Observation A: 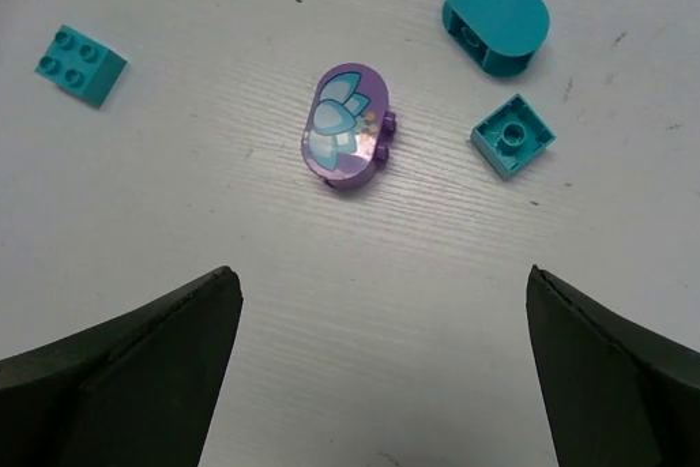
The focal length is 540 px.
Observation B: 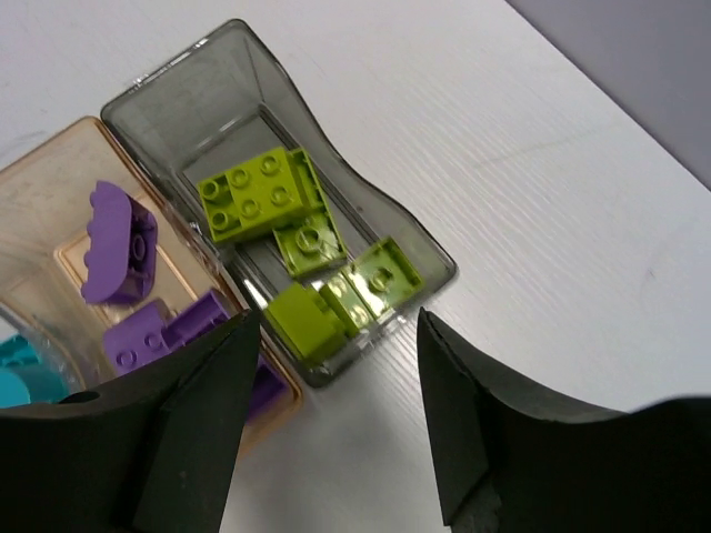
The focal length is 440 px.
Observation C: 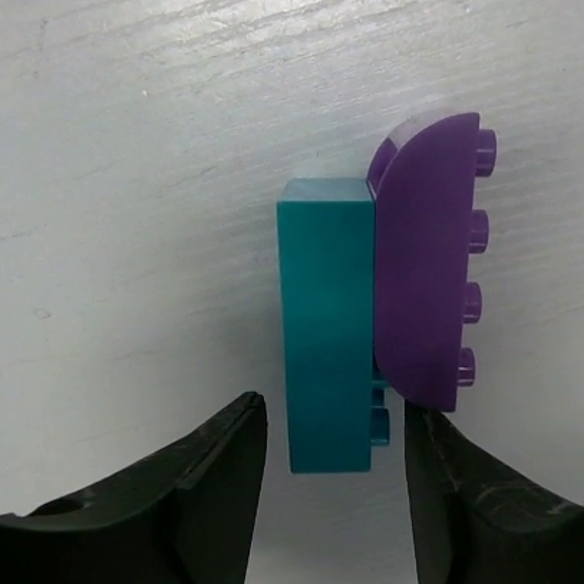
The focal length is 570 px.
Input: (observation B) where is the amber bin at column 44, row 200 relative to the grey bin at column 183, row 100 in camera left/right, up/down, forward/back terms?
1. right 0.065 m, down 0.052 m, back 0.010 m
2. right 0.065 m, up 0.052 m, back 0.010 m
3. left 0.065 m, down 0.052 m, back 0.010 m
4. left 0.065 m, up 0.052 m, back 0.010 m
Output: 3
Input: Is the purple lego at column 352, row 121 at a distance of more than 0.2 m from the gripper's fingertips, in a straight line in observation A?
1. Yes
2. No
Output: 2
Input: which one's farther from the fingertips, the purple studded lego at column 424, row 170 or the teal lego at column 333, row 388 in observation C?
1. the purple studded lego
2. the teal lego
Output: 1
